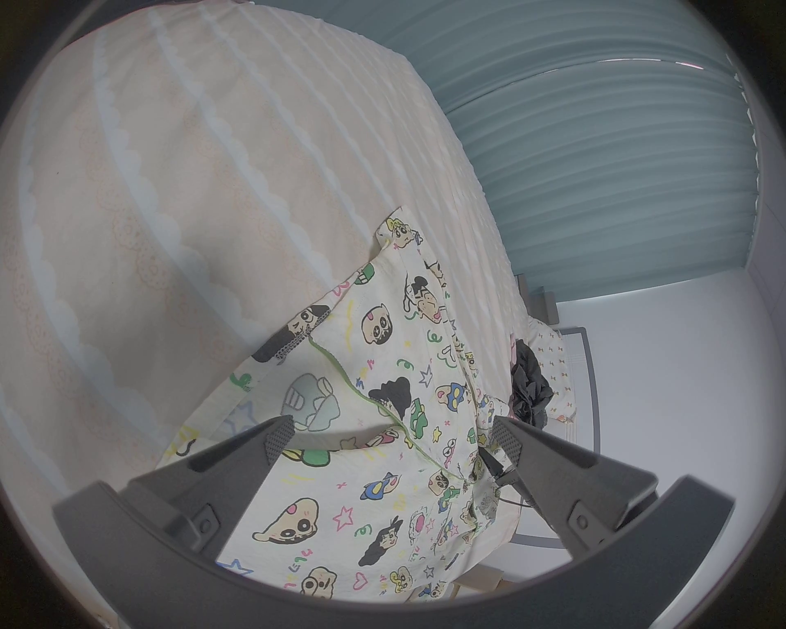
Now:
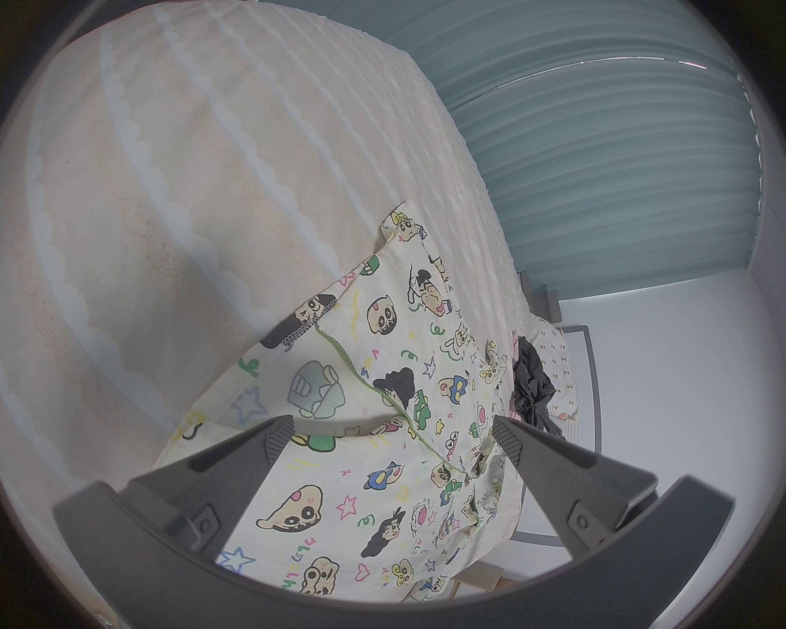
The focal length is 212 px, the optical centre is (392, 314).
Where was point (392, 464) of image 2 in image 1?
[388, 475]
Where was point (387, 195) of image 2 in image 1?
[382, 201]
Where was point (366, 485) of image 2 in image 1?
[363, 496]
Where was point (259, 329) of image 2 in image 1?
[251, 342]
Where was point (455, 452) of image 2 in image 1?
[453, 459]
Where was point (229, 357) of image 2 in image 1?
[221, 371]
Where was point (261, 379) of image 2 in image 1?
[254, 394]
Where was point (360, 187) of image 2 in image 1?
[355, 193]
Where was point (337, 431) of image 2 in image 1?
[332, 443]
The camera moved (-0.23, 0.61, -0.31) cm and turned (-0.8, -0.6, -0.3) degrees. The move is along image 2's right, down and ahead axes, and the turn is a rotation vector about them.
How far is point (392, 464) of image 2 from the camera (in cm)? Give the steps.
In image 1: (388, 475)
Lens distortion: too large to triangulate
Estimated depth ≈ 16.8 cm
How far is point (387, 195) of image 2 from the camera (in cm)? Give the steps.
In image 1: (382, 201)
Lens distortion: too large to triangulate
Estimated depth ≈ 24.3 cm
